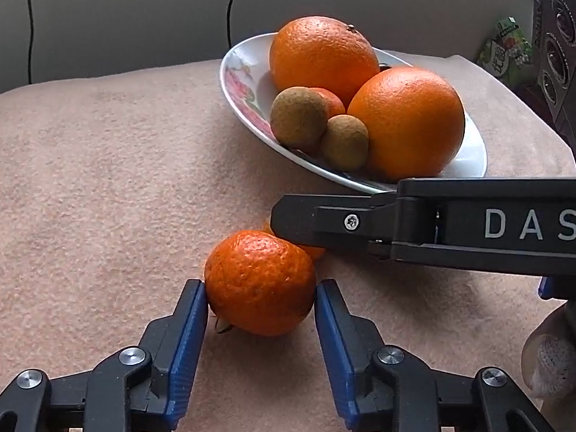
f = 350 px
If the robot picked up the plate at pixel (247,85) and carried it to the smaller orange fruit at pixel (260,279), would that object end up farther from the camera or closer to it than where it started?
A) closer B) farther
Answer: A
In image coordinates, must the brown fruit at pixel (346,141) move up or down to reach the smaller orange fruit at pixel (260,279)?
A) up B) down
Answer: B
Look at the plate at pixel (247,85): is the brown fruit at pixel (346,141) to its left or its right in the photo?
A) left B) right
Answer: B
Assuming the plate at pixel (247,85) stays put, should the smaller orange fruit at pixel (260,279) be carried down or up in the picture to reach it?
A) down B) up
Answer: B
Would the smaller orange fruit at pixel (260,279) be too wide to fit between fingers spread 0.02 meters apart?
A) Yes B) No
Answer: A
